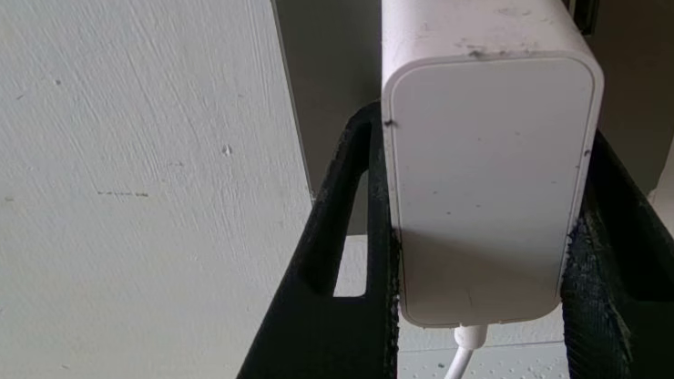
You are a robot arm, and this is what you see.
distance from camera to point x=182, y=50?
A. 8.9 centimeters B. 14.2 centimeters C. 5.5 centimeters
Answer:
B.
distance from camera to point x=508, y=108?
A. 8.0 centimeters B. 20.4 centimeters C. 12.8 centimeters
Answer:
A.
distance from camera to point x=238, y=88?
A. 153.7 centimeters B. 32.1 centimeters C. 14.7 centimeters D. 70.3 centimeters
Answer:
C.
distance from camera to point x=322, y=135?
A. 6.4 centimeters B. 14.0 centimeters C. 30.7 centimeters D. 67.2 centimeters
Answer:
B.
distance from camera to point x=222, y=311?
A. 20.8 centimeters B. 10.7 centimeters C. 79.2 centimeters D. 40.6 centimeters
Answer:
A.
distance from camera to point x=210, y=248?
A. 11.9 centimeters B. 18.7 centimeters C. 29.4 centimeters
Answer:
B.
